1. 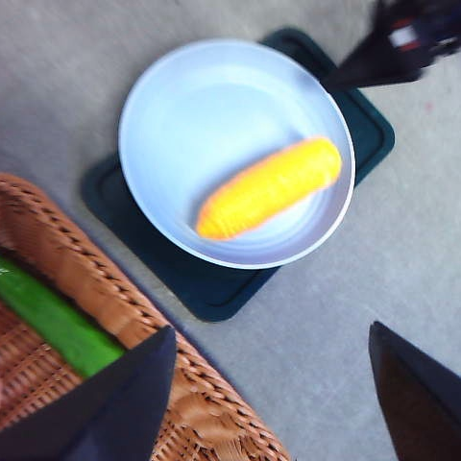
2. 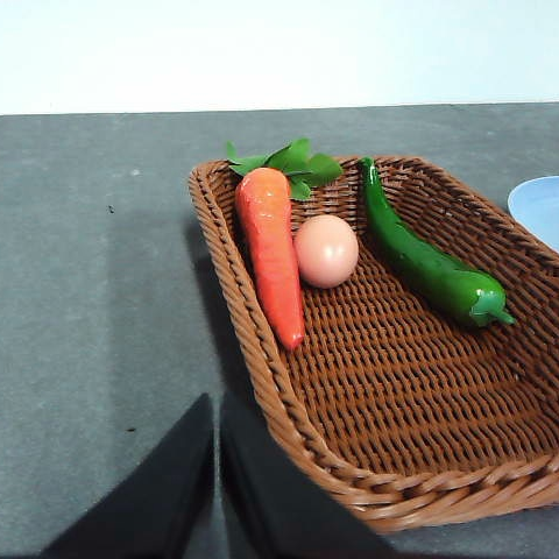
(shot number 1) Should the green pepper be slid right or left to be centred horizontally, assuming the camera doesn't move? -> Right
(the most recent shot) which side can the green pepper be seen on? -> Right
